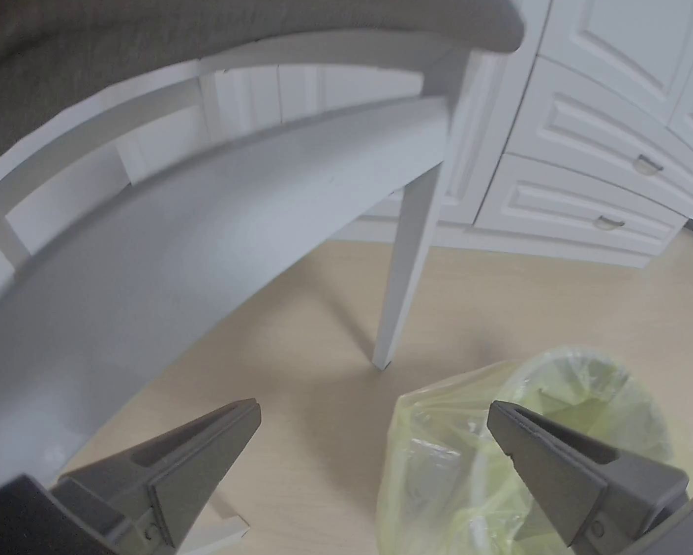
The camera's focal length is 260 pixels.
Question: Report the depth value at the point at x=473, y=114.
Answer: 352 mm.

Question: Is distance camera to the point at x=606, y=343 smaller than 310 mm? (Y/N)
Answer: N.

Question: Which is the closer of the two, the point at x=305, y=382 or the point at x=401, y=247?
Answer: The point at x=401, y=247.

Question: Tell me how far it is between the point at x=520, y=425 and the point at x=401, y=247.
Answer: 164 mm.

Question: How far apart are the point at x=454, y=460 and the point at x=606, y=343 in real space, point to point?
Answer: 600 mm.

